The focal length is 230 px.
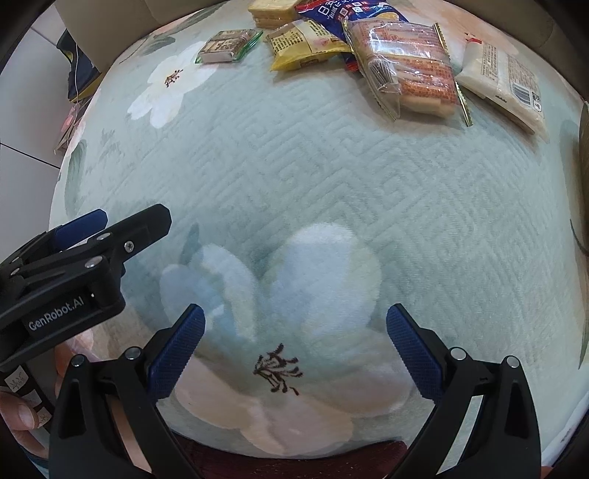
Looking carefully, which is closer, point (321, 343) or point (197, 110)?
point (321, 343)

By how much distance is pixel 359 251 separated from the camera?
5.05 inches

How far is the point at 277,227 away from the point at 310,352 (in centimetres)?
8.1

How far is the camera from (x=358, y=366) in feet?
0.40

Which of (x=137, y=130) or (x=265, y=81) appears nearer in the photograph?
(x=265, y=81)

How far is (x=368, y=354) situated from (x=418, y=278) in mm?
55

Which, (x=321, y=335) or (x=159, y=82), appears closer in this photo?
(x=321, y=335)

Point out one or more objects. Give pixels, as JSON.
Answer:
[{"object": "barcoded clear pack", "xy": [409, 66]}]

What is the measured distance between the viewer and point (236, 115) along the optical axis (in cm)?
15.6

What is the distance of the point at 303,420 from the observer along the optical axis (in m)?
0.13

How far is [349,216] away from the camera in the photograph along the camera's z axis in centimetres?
13.1

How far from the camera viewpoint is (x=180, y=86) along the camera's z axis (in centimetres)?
17.8

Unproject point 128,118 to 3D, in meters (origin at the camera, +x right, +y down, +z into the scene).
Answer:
(-0.206, -0.153, 0.192)

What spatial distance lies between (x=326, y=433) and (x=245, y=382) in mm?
73

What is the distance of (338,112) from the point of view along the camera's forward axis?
139 millimetres

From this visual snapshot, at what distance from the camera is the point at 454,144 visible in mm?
120

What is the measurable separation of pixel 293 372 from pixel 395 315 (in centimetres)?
7.7

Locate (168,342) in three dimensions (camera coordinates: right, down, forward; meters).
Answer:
(-0.049, 0.038, 0.071)
